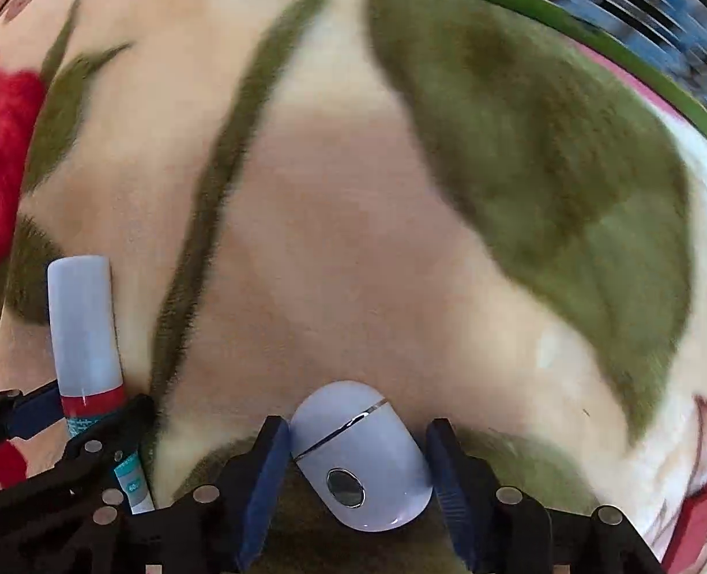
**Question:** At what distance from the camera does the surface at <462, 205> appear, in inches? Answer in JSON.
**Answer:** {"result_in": 4}

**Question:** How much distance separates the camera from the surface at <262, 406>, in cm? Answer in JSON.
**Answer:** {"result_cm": 11}

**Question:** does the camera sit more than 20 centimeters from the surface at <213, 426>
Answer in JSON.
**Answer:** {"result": false}

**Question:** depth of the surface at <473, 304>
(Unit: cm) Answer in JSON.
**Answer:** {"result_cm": 10}

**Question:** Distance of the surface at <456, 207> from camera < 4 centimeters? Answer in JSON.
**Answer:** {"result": false}

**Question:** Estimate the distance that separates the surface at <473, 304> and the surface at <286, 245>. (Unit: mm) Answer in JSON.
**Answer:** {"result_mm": 59}

